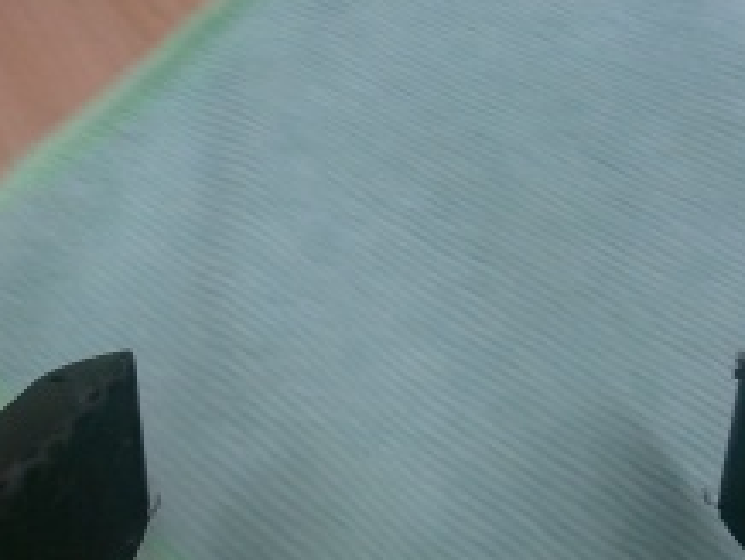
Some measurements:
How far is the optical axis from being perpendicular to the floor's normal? 58°.
